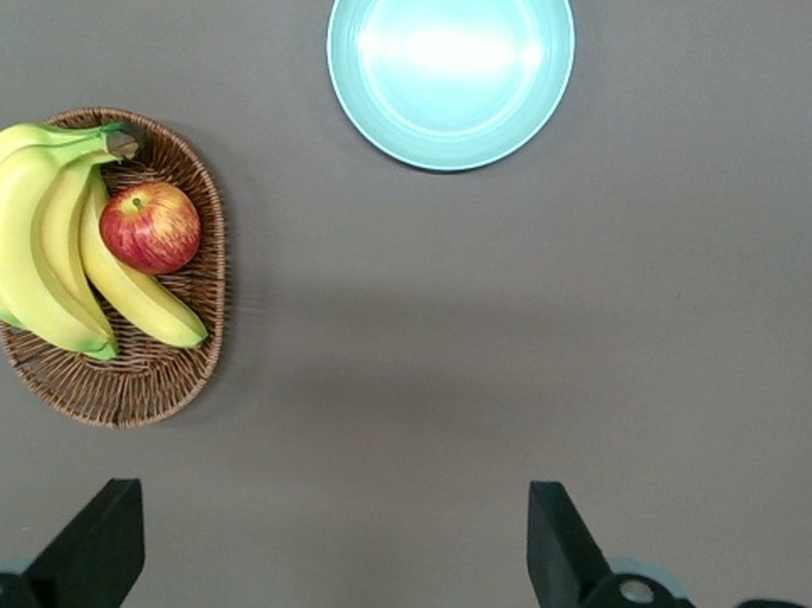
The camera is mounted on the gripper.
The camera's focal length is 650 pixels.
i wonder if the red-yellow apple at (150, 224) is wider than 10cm no
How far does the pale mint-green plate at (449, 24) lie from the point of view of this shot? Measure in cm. 53.7cm
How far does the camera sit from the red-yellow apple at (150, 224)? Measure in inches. 20.1in
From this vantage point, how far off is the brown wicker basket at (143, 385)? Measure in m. 0.593m
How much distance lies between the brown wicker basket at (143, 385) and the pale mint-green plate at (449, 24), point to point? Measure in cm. 41.7cm
